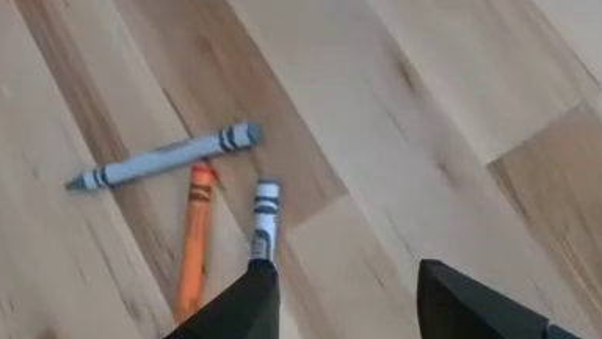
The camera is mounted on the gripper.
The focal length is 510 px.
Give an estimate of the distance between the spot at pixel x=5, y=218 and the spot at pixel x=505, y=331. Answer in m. 0.238 m
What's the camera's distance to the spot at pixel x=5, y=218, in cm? 23.8 cm
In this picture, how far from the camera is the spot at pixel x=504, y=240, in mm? 167 mm
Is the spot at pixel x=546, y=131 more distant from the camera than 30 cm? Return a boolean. false
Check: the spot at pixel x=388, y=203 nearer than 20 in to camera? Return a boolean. true
